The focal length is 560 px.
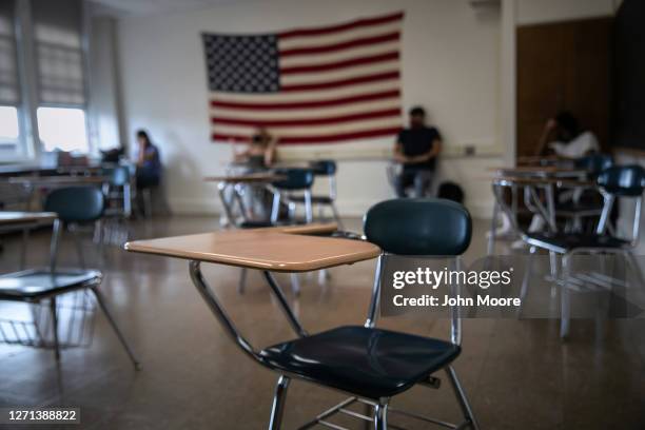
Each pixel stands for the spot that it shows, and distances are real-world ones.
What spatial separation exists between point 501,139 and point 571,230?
7.99ft

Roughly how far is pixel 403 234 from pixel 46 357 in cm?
188

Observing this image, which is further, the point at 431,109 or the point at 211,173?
the point at 211,173

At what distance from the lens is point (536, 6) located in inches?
228

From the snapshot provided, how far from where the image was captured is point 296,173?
14.3 feet

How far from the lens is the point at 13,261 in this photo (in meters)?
4.98

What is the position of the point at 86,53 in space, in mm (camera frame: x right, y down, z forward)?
(-3656, -2511, 8648)

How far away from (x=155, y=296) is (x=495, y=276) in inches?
103

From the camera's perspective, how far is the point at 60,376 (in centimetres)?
235

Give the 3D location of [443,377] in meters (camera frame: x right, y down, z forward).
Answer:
(0.49, 0.66, 2.27)

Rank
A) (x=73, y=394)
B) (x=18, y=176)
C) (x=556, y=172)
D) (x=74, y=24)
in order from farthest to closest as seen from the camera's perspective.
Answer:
1. (x=74, y=24)
2. (x=18, y=176)
3. (x=556, y=172)
4. (x=73, y=394)

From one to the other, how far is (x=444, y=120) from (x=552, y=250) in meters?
4.62

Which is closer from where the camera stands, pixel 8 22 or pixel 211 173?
pixel 8 22

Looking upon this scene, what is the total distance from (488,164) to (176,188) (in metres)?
4.72

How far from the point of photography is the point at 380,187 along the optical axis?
758cm

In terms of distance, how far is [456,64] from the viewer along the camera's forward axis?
695 centimetres

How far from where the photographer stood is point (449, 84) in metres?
7.03

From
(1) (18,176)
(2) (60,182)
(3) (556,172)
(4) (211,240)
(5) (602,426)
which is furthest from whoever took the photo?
(1) (18,176)

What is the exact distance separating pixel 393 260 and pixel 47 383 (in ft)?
5.09

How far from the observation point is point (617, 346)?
99.0 inches

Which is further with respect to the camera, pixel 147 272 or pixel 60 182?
pixel 60 182

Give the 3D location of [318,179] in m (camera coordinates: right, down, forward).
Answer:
(-0.05, -0.50, 7.91)

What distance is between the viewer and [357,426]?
1.87 metres
